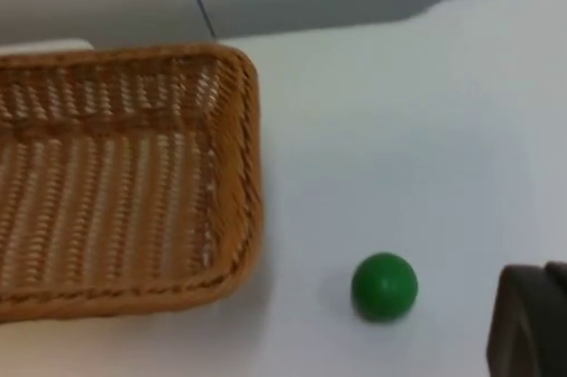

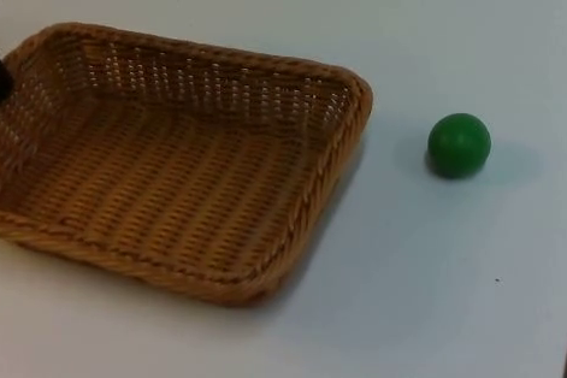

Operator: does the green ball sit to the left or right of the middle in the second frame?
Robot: right
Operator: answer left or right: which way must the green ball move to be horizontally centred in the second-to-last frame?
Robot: left
